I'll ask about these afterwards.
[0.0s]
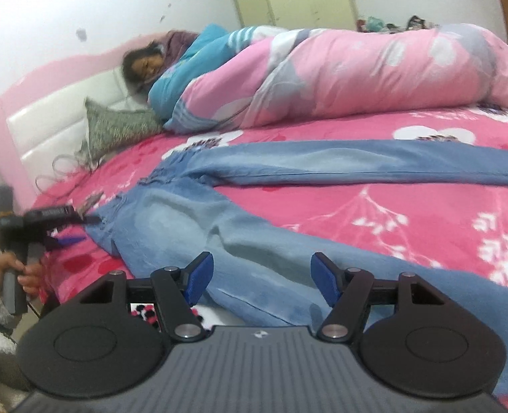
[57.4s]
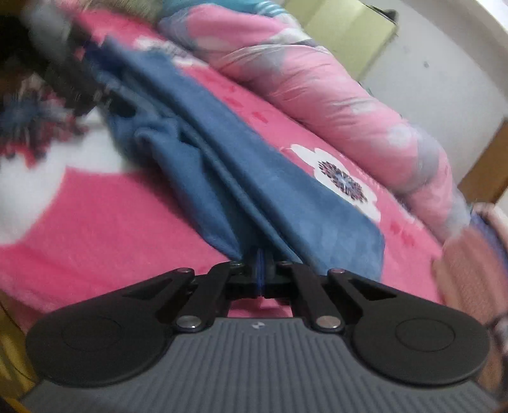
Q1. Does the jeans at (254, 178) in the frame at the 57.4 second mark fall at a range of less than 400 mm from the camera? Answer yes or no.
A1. yes

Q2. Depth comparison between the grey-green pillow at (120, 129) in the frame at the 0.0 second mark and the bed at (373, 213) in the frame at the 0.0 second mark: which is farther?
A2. It would be the grey-green pillow.

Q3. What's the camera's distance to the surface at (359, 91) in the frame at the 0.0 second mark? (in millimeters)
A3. It's 559 mm away.

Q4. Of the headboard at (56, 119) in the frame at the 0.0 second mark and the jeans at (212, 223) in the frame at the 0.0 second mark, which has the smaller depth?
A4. The jeans is the nearer one.

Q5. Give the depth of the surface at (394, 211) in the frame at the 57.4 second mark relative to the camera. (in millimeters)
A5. 588 mm.

